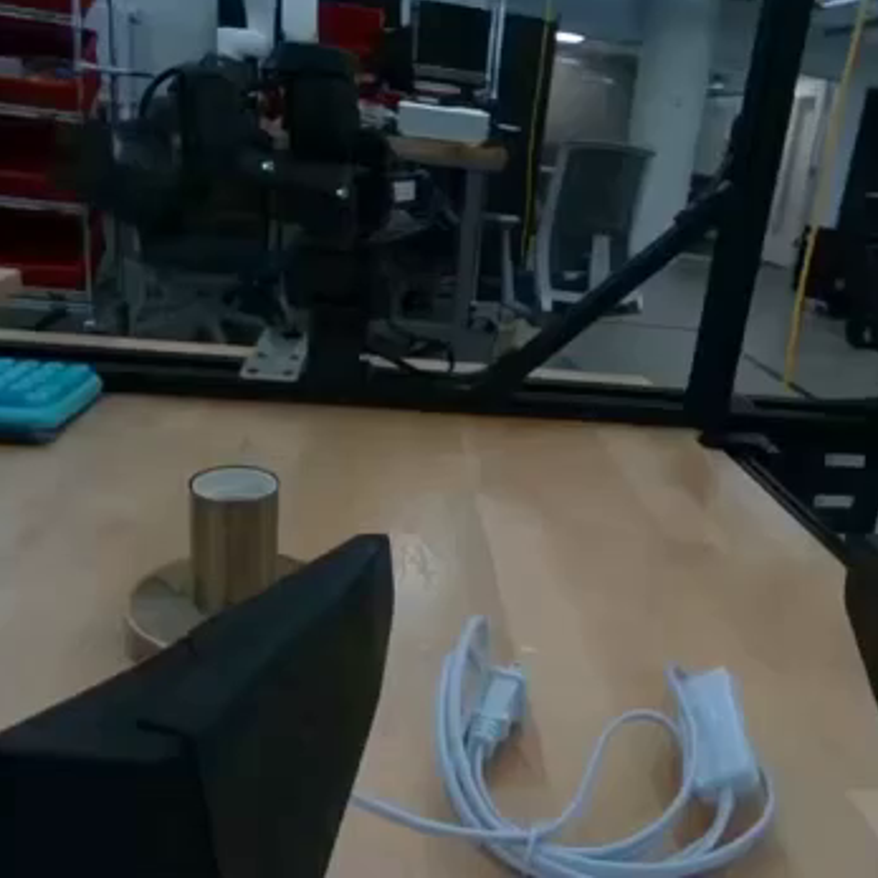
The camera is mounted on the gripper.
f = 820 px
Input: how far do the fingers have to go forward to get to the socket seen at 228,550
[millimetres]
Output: 261 mm
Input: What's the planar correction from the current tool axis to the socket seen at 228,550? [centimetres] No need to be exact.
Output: 17 cm left; 14 cm down
